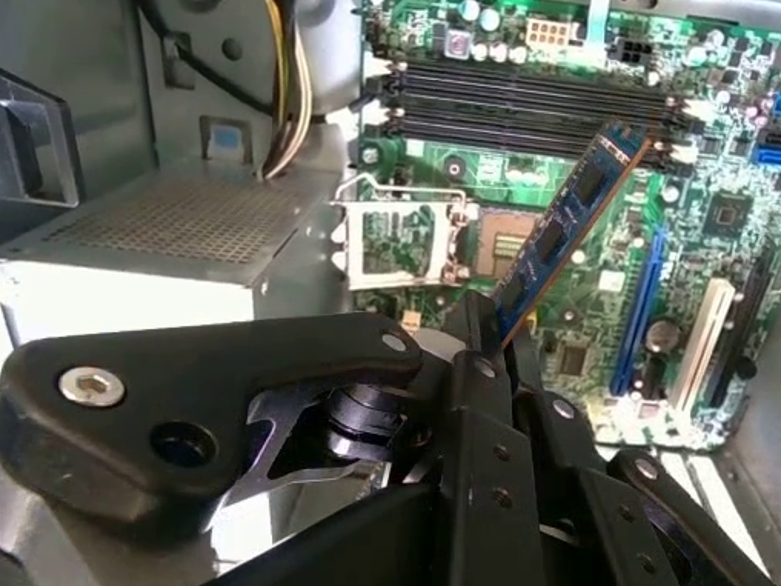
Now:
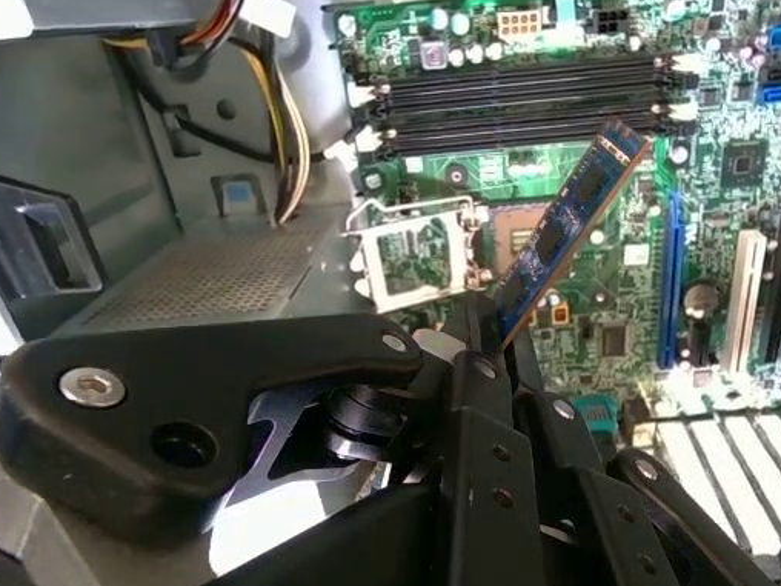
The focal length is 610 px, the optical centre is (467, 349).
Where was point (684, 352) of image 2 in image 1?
[638, 383]
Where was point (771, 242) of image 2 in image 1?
[737, 294]
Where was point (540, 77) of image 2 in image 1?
[556, 90]
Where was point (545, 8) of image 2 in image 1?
[574, 24]
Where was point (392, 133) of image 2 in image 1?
[400, 111]
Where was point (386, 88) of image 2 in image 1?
[403, 66]
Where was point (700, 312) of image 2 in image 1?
[658, 348]
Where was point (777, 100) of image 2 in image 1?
[769, 162]
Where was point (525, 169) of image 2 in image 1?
[522, 176]
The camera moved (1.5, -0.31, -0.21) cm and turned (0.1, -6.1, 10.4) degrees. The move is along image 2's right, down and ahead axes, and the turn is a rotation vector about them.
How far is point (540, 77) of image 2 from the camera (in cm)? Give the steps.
Match in image 1: (556, 90)
Lens distortion: small
Corrected for the turn = (556, 90) rotated by (-0.1, 6.1, -10.4) degrees = (574, 69)
Shift in x = 574 - 540 = 34 px
Pixels from centre = 574 - 467 = 107 px
Depth = (focal length · move right - pixels from centre · move ahead) / shift = (610 · 1.5 - 107 · (-0.21)) / 34 = (915 - (-22.47)) / 34 = 937.47 / 34 = 27.6 cm
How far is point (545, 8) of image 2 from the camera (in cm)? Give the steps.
Match in image 1: (574, 24)
Lens distortion: small
Corrected for the turn = (574, 24) rotated by (-0.1, 6.1, -10.4) degrees = (580, -1)
Shift in x = 580 - 545 = 35 px
Pixels from centre = 580 - 467 = 113 px
Depth = (focal length · move right - pixels from centre · move ahead) / shift = (610 · 1.5 - 113 · (-0.21)) / 35 = (915 - (-23.73)) / 35 = 938.73 / 35 = 26.8 cm
